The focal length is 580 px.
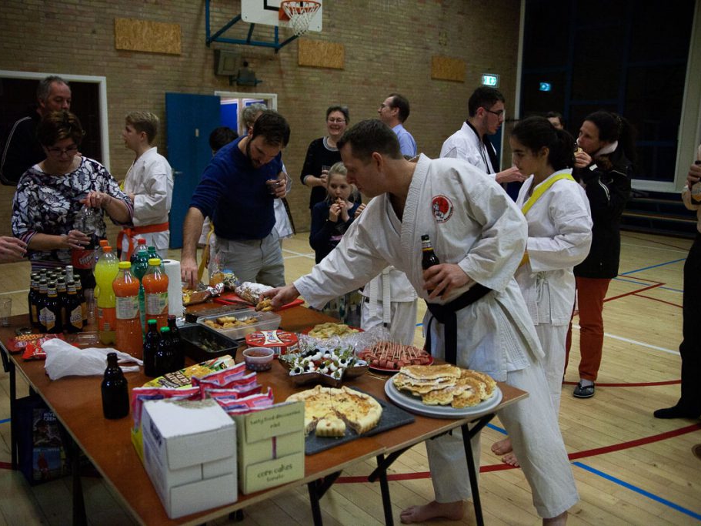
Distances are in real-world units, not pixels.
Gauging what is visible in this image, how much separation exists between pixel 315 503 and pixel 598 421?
243 centimetres

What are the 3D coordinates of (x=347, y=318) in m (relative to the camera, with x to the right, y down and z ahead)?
(-0.02, 0.34, 3.53)

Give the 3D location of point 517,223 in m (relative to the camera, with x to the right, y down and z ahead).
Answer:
(0.61, -0.14, 2.16)

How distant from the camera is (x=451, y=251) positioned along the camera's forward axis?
7.18 feet

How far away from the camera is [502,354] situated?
7.17 ft

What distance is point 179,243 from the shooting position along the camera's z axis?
9.33 metres

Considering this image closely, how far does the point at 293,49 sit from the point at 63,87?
6.51 m

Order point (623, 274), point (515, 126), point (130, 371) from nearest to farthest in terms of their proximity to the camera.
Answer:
point (130, 371) < point (515, 126) < point (623, 274)

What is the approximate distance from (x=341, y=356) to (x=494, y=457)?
1547 millimetres

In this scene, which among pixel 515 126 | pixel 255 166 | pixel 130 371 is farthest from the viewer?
pixel 255 166

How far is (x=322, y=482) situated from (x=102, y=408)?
0.71 meters

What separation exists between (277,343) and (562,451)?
3.77 feet

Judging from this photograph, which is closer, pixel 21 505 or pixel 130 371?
pixel 130 371

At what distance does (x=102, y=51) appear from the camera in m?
8.07

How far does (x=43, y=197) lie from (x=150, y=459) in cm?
200

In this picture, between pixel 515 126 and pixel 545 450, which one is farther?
pixel 515 126

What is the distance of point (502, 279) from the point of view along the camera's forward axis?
2.17m

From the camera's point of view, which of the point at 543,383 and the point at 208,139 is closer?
the point at 543,383

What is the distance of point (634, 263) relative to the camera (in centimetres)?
858

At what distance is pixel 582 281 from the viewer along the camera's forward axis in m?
3.84

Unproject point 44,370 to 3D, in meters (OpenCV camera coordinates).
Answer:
(-1.09, 0.39, 2.06)

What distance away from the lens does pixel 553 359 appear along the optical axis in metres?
2.95

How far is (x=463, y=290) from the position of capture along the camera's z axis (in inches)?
85.4
